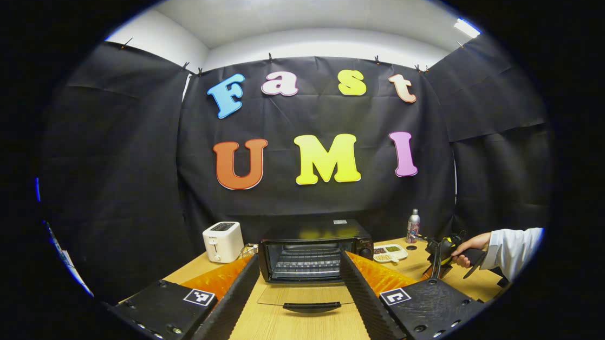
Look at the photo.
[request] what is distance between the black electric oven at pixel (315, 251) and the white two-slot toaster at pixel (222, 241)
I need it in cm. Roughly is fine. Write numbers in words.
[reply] Thirty-five centimetres
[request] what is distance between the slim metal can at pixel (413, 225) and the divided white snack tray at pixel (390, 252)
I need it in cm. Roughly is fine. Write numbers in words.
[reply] Seventeen centimetres
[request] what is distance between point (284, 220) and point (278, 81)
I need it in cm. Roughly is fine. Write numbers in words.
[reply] Ninety centimetres
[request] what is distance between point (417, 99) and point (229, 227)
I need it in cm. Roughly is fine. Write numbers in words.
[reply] One hundred thirty-two centimetres
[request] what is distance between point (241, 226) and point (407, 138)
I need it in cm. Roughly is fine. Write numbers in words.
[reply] One hundred four centimetres
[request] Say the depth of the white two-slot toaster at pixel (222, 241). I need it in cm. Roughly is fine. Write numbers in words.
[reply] Fifty-four centimetres
